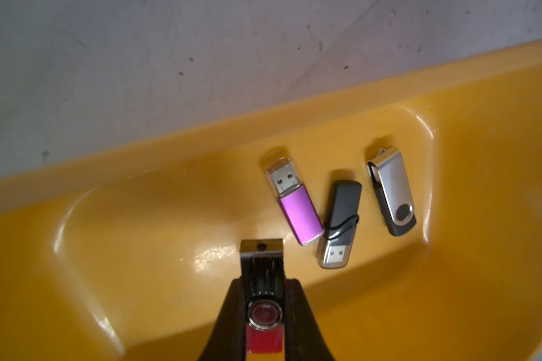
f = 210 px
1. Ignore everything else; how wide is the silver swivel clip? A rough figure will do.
About 2cm
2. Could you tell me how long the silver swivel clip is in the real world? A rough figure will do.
About 6cm
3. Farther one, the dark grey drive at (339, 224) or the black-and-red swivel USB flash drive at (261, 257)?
The dark grey drive
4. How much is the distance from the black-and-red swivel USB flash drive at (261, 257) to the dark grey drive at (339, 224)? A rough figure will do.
About 7cm
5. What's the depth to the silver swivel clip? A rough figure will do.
About 13cm
